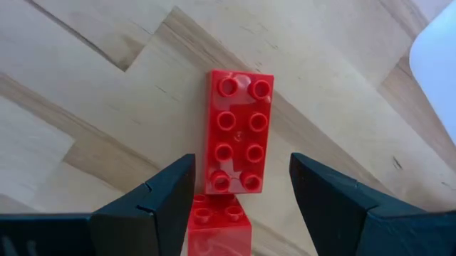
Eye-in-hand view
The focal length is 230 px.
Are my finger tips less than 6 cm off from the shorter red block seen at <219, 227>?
yes

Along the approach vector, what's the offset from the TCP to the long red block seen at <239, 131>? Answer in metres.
Roughly 0.013 m ahead of the tips.

